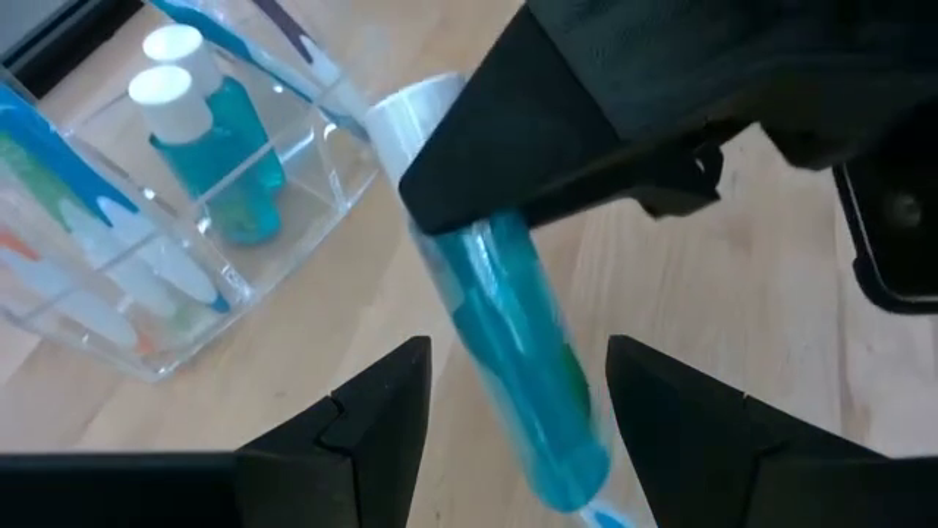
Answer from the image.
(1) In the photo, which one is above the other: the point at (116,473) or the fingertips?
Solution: the fingertips
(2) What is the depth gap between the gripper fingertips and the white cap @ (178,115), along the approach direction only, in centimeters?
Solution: about 9.2cm
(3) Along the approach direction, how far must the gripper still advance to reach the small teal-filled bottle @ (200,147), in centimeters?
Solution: about 10.1cm
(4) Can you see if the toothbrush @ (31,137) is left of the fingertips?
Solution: yes
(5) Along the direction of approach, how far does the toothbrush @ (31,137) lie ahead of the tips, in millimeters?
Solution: about 72mm
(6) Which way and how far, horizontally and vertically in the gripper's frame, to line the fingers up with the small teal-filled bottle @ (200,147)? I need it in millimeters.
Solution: left: 122mm, up: 36mm
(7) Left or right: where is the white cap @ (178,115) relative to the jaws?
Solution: left
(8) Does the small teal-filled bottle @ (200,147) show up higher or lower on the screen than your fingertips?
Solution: higher
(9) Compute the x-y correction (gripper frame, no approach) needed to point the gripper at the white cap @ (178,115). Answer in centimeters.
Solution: left: 12.3cm, up: 4.9cm
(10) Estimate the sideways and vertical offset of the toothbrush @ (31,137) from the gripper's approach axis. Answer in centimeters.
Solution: left: 16.4cm, up: 4.3cm
